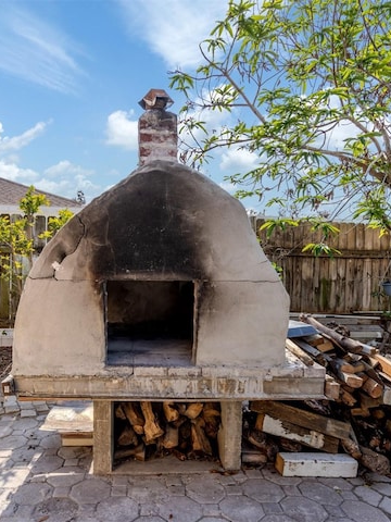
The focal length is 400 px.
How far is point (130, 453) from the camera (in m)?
3.477
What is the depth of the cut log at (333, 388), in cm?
309.0
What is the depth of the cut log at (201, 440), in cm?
356.1
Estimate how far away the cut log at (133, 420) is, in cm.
349.2
